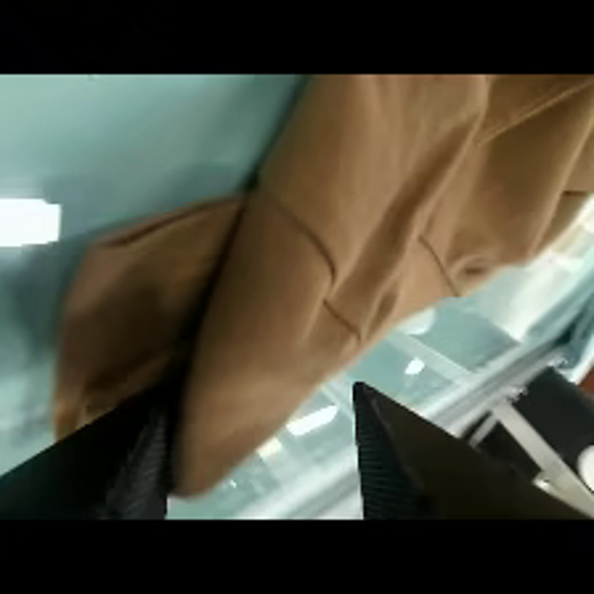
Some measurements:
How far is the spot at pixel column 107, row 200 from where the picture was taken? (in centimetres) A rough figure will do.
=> 13 cm.
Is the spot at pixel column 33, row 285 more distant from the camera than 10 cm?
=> Yep.
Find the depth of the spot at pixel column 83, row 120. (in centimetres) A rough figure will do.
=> 12 cm.
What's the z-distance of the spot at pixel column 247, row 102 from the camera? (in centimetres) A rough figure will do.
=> 14 cm.
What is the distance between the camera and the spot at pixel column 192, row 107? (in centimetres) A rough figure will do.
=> 13 cm.
